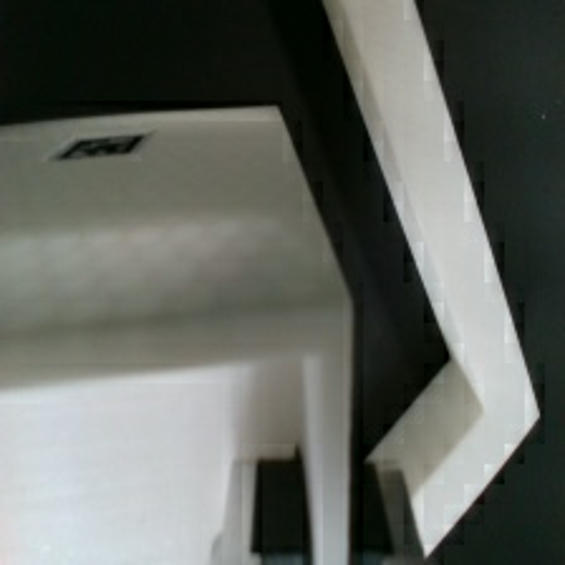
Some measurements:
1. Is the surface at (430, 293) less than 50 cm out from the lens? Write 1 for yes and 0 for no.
1
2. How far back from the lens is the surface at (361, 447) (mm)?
201 mm
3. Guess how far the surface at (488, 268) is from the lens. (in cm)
15.7 cm
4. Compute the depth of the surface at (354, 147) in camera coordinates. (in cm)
17.2 cm
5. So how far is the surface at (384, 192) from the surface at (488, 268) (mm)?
45 mm
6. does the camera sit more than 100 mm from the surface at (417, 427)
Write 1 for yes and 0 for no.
1
